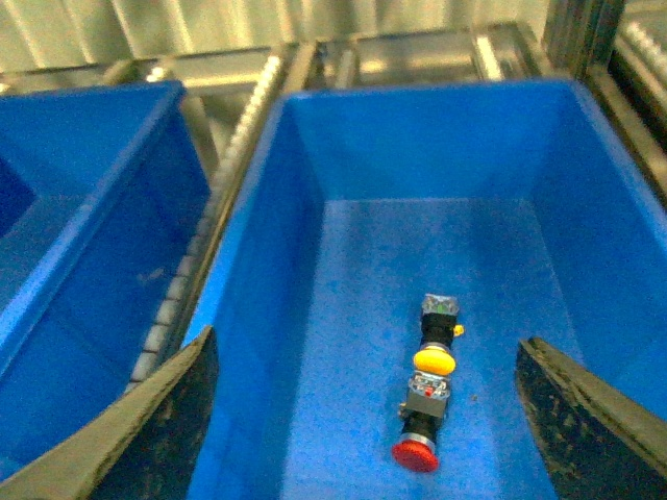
[request] In the picture from the camera on the wrist, what's the up/down difference between the yellow cap at 434,359 and the gripper's direction line?
[A] up: 203 mm
[B] down: 203 mm
[reply] B
[request] Determine the axial distance between the fingertips and the yellow cap at 434,359.
[A] 746 mm
[B] 315 mm
[C] 205 mm
[D] 485 mm
[reply] C
[request] Relative to where the hand is now, is the yellow cap at 434,359 left or right?
[A] right
[B] left
[reply] A
